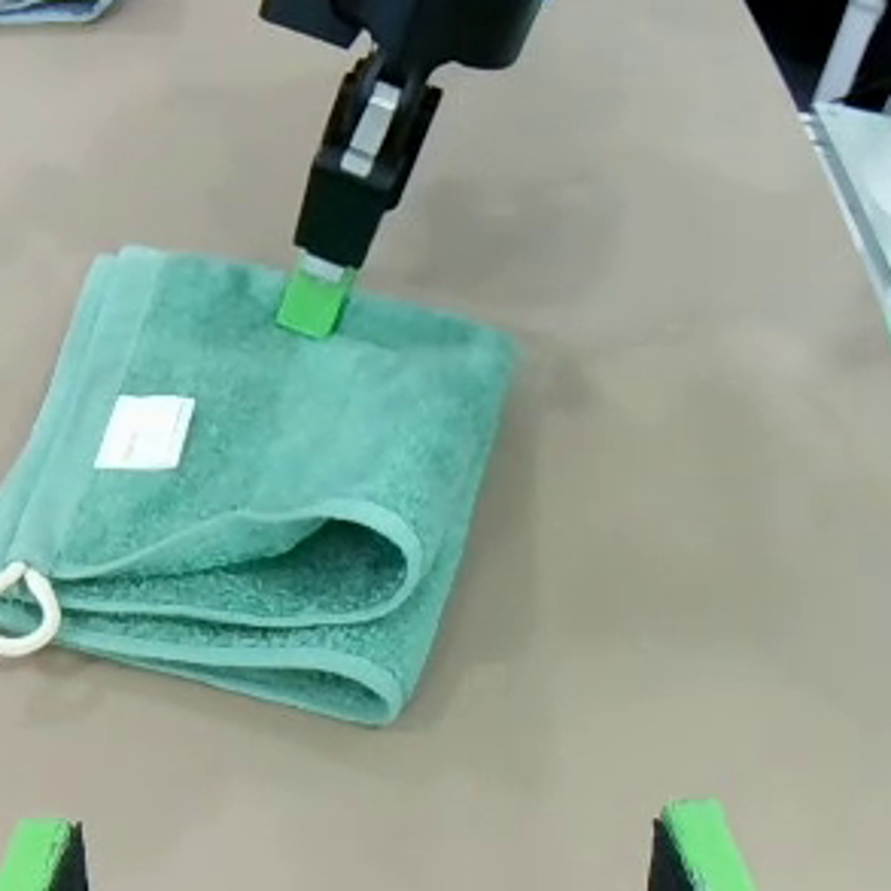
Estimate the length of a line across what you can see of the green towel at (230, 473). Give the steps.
Actual size ≈ 16.8 cm
Edges: (38, 421), (466, 537)
Size in pixels = √((466 − 38)² + (537 − 421)²) = 443 px
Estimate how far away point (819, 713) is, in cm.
36.9
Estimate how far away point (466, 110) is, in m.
0.568
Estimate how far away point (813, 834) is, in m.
0.343
